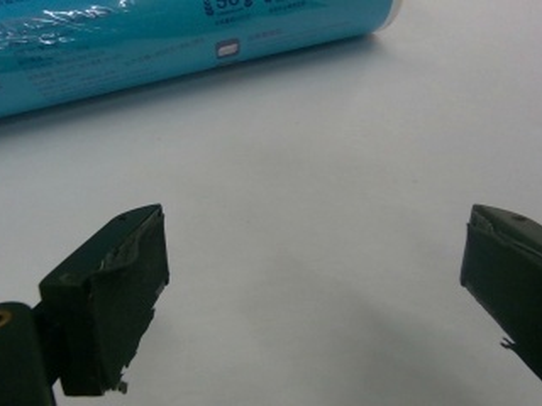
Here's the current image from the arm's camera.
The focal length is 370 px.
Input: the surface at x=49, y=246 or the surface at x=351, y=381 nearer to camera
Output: The surface at x=351, y=381.
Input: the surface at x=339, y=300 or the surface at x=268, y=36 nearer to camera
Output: The surface at x=339, y=300.
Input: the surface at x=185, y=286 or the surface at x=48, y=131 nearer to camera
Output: The surface at x=185, y=286.
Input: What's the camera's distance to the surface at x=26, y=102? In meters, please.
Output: 0.162 m.
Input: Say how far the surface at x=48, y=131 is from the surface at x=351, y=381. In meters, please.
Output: 0.166 m.
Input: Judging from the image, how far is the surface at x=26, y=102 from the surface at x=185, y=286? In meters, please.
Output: 0.111 m.
